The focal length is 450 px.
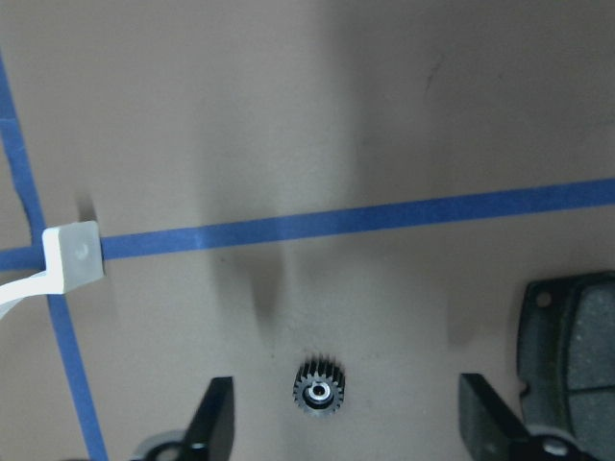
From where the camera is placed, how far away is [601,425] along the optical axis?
175 mm

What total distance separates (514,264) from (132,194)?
15.7 cm

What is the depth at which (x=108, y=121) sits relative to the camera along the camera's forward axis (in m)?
0.179

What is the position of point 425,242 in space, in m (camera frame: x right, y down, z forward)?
(0.046, 0.004, 0.177)

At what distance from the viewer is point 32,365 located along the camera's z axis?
8.13 inches

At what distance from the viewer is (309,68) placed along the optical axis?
0.167 metres

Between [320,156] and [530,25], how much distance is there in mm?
87

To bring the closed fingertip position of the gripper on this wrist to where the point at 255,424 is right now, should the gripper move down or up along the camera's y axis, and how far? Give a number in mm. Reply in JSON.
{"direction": "down", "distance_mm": 30}

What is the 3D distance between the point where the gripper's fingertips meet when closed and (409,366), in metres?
0.041

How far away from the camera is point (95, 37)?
17.2 cm

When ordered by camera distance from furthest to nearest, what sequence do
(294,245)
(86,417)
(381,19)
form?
(86,417), (294,245), (381,19)

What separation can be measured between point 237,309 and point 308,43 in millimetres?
111

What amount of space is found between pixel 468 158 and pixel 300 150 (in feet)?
0.210

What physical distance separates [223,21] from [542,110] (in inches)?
4.80

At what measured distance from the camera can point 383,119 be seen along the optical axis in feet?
0.552

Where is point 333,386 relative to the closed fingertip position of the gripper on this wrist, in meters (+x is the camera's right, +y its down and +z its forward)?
(-0.003, 0.007, 0.025)

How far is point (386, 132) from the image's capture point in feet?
0.555

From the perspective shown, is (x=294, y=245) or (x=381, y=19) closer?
(x=381, y=19)

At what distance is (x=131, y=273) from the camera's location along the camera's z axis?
0.631 feet

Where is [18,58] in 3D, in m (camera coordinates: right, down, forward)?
(-0.116, -0.070, 0.177)

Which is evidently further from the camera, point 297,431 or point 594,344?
point 297,431

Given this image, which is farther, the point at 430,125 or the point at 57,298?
the point at 57,298

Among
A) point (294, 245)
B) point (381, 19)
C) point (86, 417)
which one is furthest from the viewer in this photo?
point (86, 417)

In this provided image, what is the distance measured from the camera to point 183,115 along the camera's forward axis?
17.5 cm

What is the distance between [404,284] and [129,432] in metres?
0.147

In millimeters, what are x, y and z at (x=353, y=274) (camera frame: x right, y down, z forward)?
(18, 17, 183)

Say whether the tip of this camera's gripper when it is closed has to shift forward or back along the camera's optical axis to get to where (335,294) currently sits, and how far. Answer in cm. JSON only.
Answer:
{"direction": "forward", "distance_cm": 2.5}
